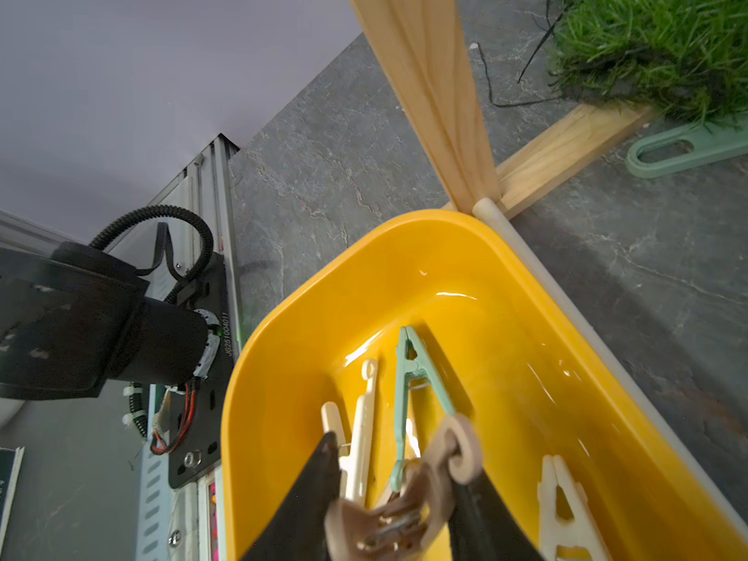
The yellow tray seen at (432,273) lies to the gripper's right.
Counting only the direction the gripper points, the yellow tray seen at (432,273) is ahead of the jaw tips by 0.107 m.
